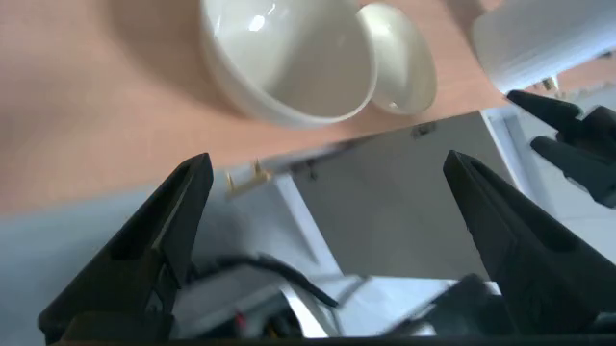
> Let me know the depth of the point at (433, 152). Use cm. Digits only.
63.1
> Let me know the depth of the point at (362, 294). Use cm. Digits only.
127.0
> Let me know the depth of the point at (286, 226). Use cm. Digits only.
110.2
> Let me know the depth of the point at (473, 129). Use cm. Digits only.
55.9
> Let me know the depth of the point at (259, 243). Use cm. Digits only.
103.3
